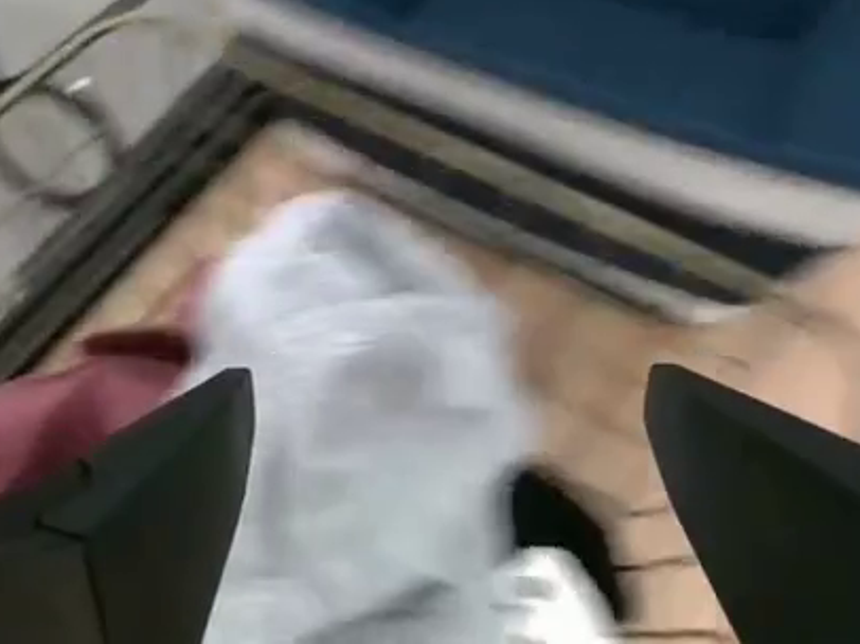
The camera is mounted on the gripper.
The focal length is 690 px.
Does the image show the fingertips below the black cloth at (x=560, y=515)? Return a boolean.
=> False
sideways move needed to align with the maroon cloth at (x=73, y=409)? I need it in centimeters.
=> 9.4 cm to the left
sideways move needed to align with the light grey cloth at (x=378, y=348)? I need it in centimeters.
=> 1.1 cm to the left
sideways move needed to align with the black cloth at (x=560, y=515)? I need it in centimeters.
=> 5.9 cm to the right
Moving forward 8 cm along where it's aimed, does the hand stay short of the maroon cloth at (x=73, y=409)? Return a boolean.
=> False
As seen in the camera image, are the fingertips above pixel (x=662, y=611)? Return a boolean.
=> True
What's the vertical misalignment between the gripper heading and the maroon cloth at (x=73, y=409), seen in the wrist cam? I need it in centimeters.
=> 4.4 cm down
